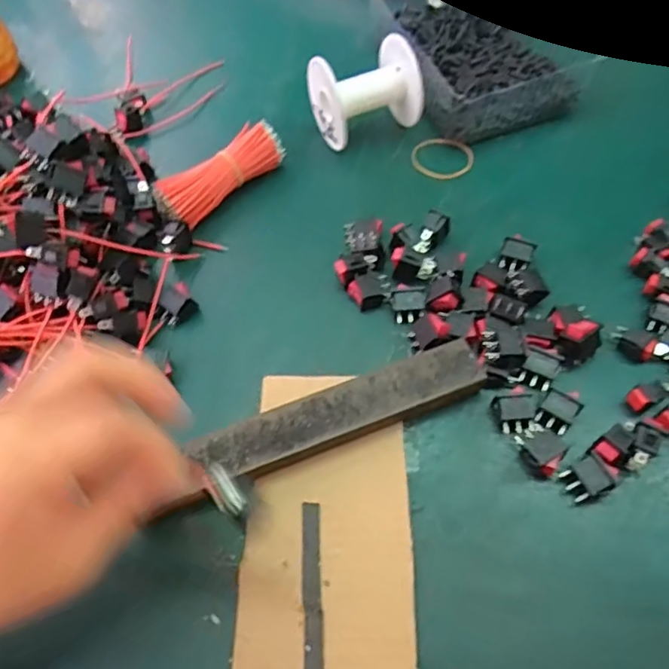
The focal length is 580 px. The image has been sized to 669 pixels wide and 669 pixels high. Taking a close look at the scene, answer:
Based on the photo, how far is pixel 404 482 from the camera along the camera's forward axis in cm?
30.9

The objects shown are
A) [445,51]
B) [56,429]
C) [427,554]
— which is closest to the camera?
[56,429]

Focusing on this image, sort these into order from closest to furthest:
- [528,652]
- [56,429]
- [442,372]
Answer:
[56,429], [528,652], [442,372]

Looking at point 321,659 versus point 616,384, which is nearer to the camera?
point 321,659

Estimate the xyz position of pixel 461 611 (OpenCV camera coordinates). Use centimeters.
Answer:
(6.0, 13.1, 27.4)

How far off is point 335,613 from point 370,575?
0.080 feet

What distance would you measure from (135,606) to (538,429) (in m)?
0.229

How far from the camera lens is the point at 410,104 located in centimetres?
43.9

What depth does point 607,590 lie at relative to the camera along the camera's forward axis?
0.274m

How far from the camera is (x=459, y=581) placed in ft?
0.923

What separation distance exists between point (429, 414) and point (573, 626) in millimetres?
124

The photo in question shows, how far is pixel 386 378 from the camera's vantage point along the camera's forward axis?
0.325m

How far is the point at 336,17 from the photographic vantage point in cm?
54.3

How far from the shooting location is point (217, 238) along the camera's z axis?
0.408m

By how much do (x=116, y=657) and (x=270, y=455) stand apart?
0.119 metres

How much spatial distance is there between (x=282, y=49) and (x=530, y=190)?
0.262 m

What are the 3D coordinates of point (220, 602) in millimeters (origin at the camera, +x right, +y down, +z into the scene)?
(-56, 132, 284)

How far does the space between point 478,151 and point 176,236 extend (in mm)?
237

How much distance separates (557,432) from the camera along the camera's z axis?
31.6 cm

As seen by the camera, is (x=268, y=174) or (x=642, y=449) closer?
(x=642, y=449)

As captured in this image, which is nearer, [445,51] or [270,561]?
[270,561]

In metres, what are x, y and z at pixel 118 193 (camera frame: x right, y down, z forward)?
(-0.153, -0.100, 0.409)

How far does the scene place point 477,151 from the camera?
1.463 ft
